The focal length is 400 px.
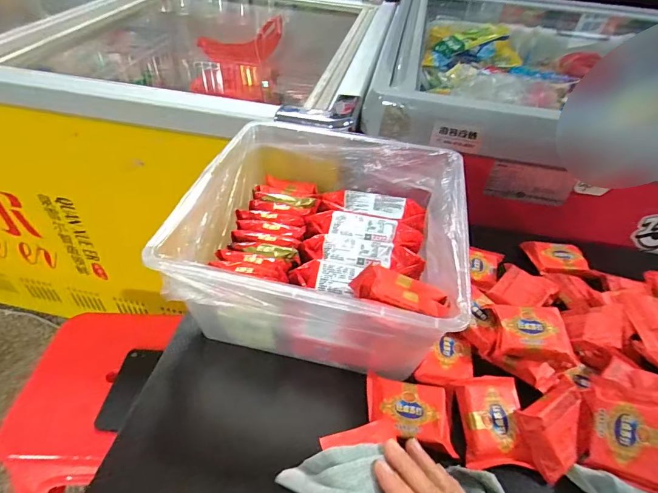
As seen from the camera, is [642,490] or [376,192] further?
[376,192]

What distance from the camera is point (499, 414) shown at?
1.293 ft

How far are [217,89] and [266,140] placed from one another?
1.573m

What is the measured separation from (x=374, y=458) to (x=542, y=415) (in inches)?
7.01

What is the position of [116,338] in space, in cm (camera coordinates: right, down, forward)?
(-40.0, 17.3, 74.9)

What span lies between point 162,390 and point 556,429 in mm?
387

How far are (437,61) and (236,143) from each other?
0.650 m

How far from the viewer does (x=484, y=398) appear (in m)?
0.403

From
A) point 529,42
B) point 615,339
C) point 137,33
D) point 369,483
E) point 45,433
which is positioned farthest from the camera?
point 137,33

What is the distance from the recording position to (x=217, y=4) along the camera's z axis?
1.780m

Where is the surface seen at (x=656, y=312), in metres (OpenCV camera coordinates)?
(0.373, 0.076, 0.453)

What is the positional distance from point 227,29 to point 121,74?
95.0cm

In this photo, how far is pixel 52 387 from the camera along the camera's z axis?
0.687 metres

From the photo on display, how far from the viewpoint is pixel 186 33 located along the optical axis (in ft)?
4.218

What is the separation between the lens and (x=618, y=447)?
364 millimetres

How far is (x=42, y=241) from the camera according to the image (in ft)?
3.014

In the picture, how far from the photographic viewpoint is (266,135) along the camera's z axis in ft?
1.874

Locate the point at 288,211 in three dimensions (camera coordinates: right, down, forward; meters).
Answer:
(-0.055, -0.047, 0.535)

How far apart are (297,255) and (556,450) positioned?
12.83 inches

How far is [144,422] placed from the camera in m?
0.388

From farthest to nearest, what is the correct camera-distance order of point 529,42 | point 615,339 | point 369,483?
point 529,42 > point 615,339 > point 369,483

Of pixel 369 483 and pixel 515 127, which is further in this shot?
pixel 515 127

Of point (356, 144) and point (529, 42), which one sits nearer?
point (356, 144)
